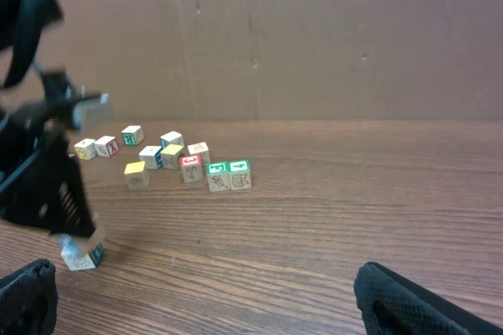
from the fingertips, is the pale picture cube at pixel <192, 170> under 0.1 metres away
No
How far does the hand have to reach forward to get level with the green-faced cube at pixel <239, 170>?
0.307 metres
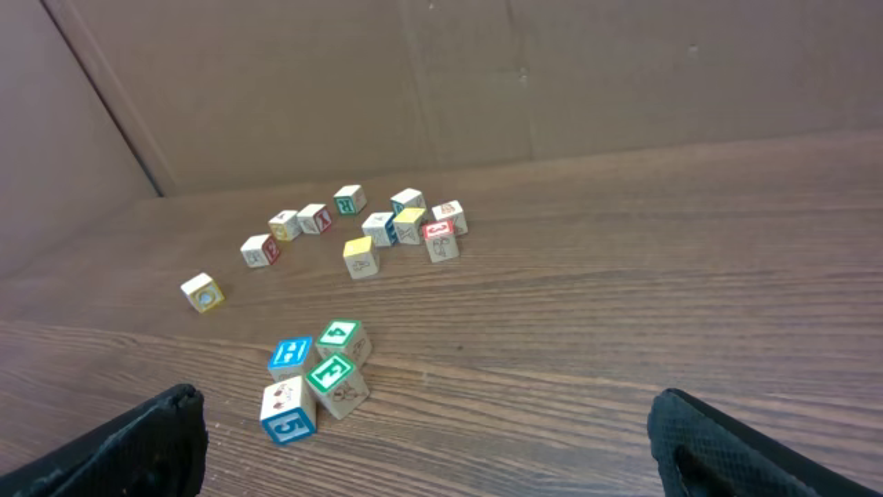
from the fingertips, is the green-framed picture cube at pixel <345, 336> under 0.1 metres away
No
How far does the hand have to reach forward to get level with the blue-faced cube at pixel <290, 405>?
0.162 metres
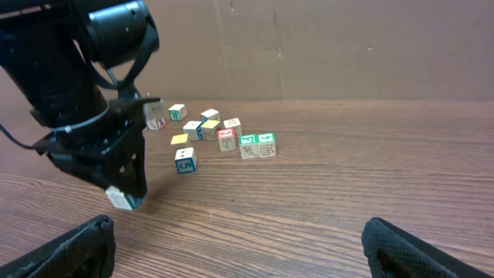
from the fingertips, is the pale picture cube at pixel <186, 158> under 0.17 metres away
No
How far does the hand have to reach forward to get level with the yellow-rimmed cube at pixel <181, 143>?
0.340 metres
